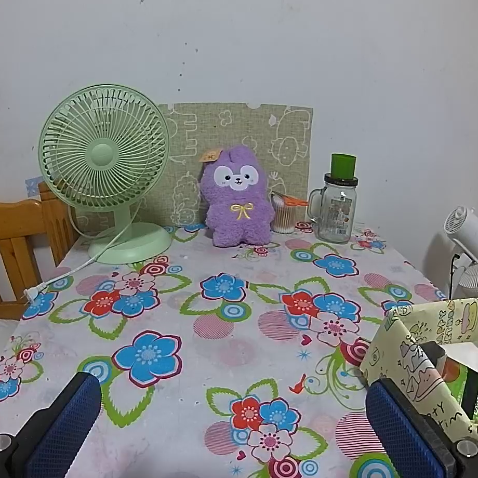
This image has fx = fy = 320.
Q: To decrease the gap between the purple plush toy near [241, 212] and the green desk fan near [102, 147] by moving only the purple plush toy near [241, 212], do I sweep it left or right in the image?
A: left
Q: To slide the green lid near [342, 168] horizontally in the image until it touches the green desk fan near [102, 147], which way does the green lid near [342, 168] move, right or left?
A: left
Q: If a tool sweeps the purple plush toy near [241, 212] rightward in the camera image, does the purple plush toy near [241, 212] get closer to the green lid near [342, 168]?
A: yes
